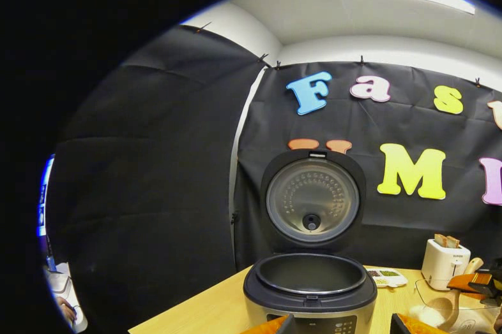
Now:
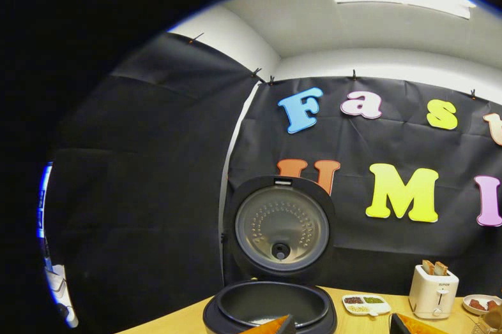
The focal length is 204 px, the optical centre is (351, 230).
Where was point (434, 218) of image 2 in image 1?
[442, 195]
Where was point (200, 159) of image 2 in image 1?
[209, 141]
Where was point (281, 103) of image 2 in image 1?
[289, 86]
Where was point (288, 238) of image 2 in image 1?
[319, 208]
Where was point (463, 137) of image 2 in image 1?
[468, 122]
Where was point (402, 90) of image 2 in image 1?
[409, 75]
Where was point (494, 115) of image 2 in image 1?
[497, 103]
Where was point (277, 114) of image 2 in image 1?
[286, 96]
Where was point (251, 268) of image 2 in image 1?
[280, 241]
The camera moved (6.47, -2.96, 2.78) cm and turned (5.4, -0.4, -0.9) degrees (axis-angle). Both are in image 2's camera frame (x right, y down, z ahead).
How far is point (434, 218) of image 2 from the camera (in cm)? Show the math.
Match in image 1: (442, 195)
Lens distortion: too large to triangulate
Estimated depth ≈ 86.0 cm
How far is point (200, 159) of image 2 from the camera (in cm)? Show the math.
Match in image 1: (209, 141)
Lens distortion: too large to triangulate
Estimated depth ≈ 69.2 cm
